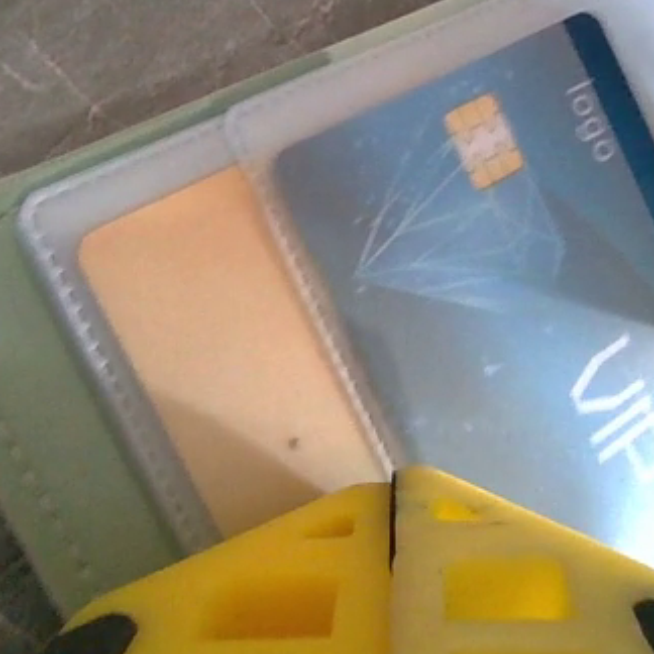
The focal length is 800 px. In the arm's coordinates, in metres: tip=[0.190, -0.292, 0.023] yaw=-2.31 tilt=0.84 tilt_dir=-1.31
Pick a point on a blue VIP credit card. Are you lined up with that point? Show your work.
Blue VIP credit card: at (537, 281)
Spot straight below the gripper: (355, 504)
Offset right in the picture ~ 0.018 m
Offset up in the picture ~ 0.029 m
Picture right, in the arm's axes = (cos(yaw), sin(yaw)) = (cos(-2.31), sin(-2.31)) = (-0.674, -0.739)
Picture up, in the arm's axes = (-sin(yaw), cos(yaw)) = (0.739, -0.674)
Move = offset right * picture right + offset up * picture up = 0.018 * (-0.674, -0.739) + 0.029 * (0.739, -0.674) = (0.009, -0.033) m
Target = tip + move = (0.190, -0.292) + (0.009, -0.033) = (0.199, -0.325) m
Length of the move = sqrt(0.009**2 + (-0.033)**2) = 0.034 m
Lined up (within 0.02 m)? 0.034 >= 0.02, so no
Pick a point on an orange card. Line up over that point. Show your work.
Orange card: at (194, 342)
Spot straight below the gripper: (355, 504)
Offset right in the picture ~ -0.025 m
Offset up in the picture ~ 0.020 m
Picture right, in the arm's axes = (cos(yaw), sin(yaw)) = (cos(-2.31), sin(-2.31)) = (-0.674, -0.739)
Picture up, in the arm's axes = (-sin(yaw), cos(yaw)) = (0.739, -0.674)
Move = offset right * picture right + offset up * picture up = -0.025 * (-0.674, -0.739) + 0.020 * (0.739, -0.674) = (0.032, 0.005) m
Target = tip + move = (0.190, -0.292) + (0.032, 0.005) = (0.222, -0.287) m
Length of the move = sqrt(0.032**2 + 0.005**2) = 0.032 m
Lined up before the move (within 0.02 m)? 0.032 >= 0.02, so no
